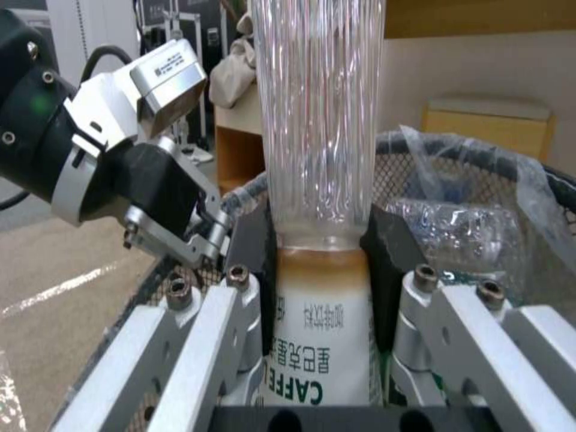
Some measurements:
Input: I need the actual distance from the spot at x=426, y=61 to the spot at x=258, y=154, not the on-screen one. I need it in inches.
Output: 31.9 inches.
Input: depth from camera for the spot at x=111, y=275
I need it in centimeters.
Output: 92.0 centimeters.
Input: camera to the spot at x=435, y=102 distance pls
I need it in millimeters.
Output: 1001 millimeters.
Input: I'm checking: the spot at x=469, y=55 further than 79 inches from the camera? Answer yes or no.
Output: No.
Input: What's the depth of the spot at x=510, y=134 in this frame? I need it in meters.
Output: 0.888 meters.
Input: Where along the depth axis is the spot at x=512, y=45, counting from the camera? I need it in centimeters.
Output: 103.7 centimeters.
